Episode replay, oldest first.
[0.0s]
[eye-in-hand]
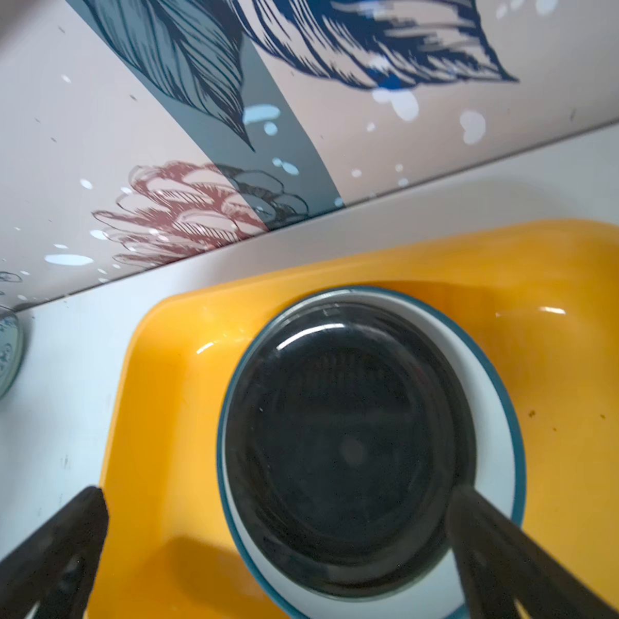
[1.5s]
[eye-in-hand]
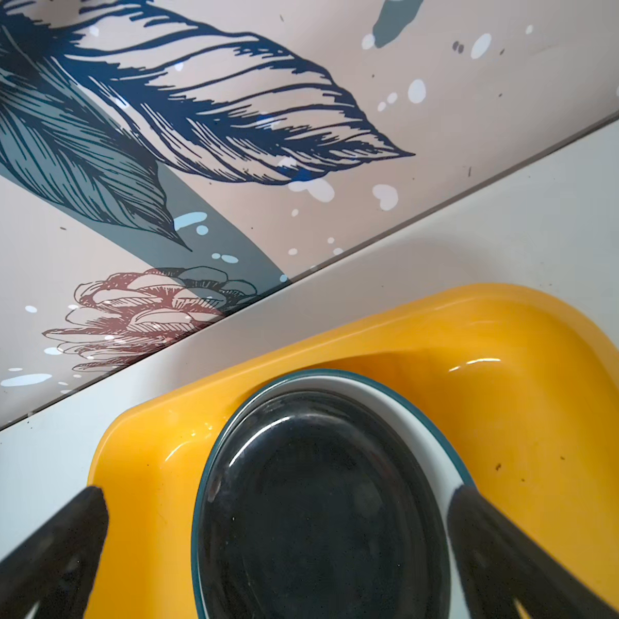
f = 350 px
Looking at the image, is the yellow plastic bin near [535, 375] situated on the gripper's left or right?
right
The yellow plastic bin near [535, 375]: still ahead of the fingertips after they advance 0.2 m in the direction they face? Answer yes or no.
no
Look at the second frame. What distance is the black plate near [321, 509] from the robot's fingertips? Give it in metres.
0.136
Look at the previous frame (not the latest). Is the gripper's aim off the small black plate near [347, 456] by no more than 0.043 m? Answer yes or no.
no
